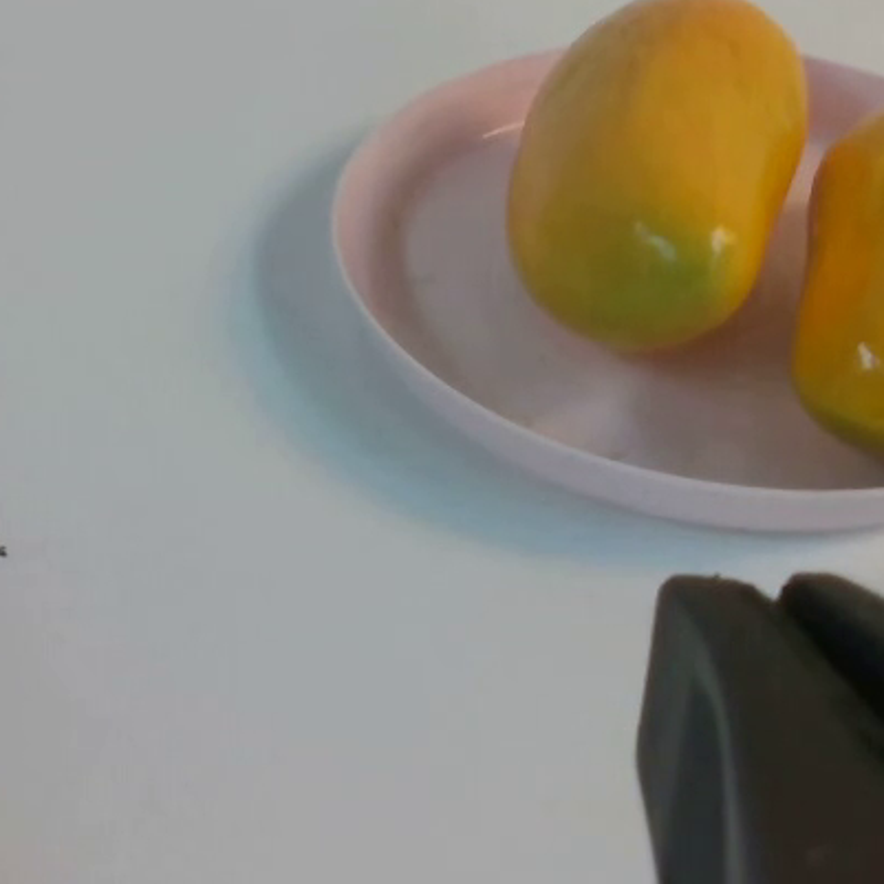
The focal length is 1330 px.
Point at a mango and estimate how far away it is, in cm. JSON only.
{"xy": [662, 139], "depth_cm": 28.7}
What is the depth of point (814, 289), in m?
0.289
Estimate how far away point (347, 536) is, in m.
0.288
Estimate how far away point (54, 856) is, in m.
0.234
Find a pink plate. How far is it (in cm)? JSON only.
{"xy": [702, 437], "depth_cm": 30.5}
